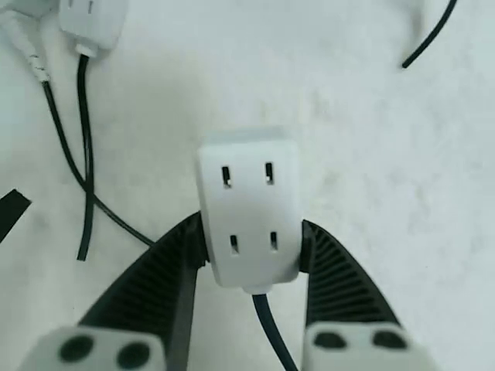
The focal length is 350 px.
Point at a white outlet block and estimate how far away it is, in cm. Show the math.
Location: (249, 209)
Opposite edges: (201, 215), (300, 208)
Apparent span = sqrt((300 - 201)^2 + (215 - 208)^2) = 99 px
Real span: about 3.3 cm
Distance from the camera = focal length * real span / apparent span = 350 * 3.3 / 99 = 11.7 cm
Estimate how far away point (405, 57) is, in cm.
19.1
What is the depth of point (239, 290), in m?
0.232
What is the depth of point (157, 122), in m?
0.220
